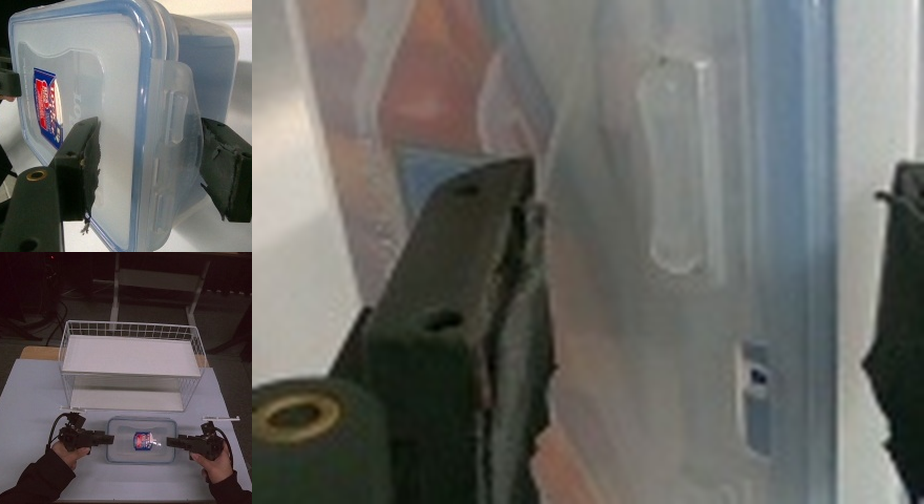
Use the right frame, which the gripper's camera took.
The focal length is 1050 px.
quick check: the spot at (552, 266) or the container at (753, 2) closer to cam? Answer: container at (753, 2)
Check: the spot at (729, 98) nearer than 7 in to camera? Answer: Yes.
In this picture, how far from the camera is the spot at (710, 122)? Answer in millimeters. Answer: 91
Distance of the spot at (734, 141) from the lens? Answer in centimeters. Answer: 9
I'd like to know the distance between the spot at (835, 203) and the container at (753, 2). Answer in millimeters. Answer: 21
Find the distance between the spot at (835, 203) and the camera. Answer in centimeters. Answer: 9
